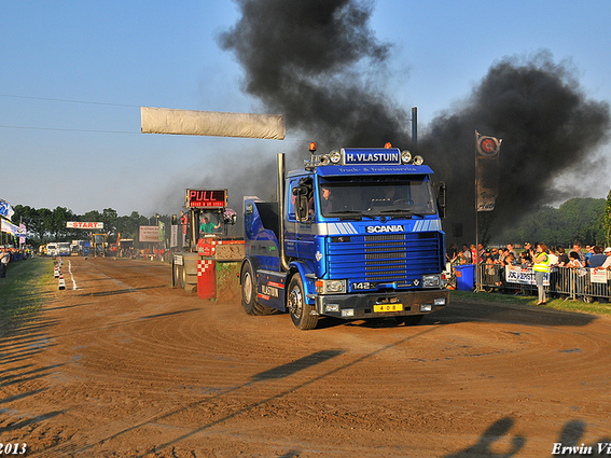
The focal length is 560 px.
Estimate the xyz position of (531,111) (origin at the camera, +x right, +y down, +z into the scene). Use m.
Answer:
(15.50, -8.05, 38.95)

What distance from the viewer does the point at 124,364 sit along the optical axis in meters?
8.01

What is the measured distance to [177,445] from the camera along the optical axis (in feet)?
15.6

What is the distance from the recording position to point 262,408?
19.1 ft

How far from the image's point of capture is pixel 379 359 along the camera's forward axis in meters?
8.22

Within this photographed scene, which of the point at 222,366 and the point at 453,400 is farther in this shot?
the point at 222,366

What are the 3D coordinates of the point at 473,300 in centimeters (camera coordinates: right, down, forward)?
(500, 212, 1688)

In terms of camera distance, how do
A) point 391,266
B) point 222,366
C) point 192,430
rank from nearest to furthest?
point 192,430 < point 222,366 < point 391,266

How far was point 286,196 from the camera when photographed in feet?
37.4

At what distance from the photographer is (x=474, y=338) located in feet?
32.1

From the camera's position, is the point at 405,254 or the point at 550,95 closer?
the point at 405,254

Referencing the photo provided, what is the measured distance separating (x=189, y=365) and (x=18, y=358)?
2.81m

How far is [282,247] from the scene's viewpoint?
1138cm

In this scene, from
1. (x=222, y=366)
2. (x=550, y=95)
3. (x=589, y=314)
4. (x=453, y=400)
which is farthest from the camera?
(x=550, y=95)

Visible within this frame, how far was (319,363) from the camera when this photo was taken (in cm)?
797

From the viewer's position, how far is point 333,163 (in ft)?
34.4

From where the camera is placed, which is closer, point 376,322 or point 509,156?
point 376,322

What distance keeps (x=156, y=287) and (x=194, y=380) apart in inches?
625

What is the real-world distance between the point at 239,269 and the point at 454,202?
27.1 metres

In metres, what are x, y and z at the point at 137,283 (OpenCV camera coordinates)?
(-7.29, 2.38, 24.32)

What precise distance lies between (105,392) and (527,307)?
11.6 metres

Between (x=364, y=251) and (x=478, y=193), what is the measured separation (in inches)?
408

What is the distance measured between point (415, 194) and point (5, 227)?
46.0m
